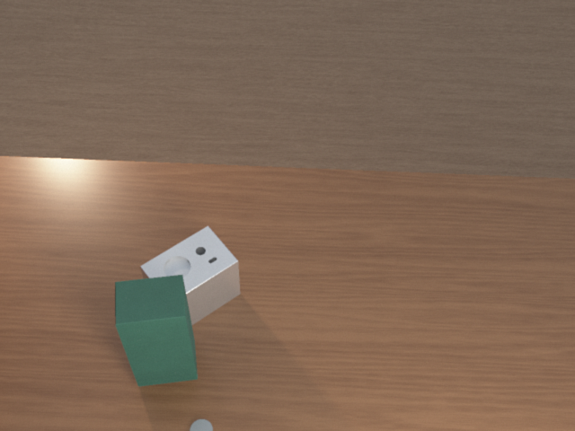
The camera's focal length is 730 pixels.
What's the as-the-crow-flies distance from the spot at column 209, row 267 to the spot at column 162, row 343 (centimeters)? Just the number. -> 12
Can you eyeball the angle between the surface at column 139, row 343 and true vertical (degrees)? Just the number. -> 0
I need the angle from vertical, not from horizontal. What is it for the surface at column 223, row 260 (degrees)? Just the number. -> 90
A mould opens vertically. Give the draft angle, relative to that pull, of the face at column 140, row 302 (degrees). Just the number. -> 90
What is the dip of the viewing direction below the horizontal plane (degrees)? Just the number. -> 55
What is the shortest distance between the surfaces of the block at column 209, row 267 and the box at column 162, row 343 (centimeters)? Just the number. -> 1
